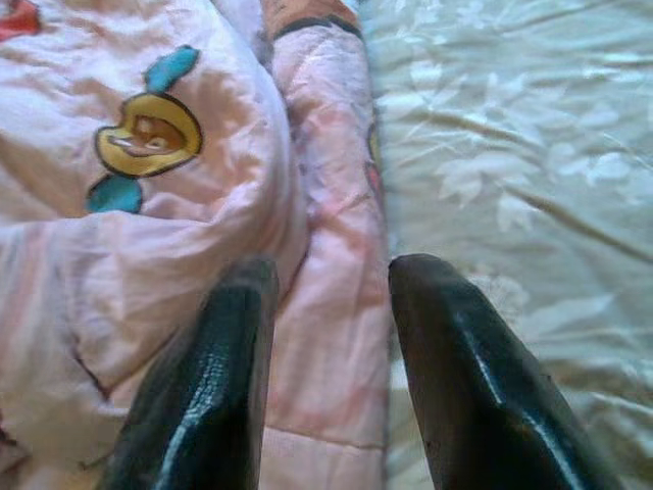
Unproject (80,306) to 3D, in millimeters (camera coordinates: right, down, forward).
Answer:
(-130, 36, 217)

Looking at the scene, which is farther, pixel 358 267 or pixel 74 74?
pixel 74 74

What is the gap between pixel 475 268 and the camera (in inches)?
10.68

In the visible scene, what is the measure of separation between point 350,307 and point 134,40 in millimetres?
256

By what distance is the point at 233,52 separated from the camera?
278 mm

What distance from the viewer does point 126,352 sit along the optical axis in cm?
21.5

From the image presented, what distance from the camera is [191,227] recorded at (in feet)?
0.75

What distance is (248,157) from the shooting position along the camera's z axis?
0.24 m

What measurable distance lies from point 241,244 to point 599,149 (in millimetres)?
261

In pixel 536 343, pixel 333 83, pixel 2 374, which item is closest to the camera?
pixel 2 374

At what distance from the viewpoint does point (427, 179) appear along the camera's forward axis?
303mm

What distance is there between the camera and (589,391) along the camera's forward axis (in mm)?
229

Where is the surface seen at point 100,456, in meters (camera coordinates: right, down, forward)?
(-0.127, 0.124, 0.231)

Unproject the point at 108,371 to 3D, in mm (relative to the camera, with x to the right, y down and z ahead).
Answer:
(-113, 69, 214)

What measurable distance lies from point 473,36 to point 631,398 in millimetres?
293

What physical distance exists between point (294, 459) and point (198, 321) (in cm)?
19.6

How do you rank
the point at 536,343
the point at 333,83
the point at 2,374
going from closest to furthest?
the point at 2,374
the point at 536,343
the point at 333,83

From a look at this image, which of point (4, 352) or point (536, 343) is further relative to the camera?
point (536, 343)

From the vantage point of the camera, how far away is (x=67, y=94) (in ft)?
0.99

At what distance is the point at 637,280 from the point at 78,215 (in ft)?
1.20

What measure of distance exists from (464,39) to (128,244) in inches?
12.34

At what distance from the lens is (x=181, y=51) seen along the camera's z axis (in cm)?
28.1

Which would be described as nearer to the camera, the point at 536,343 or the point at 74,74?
the point at 536,343
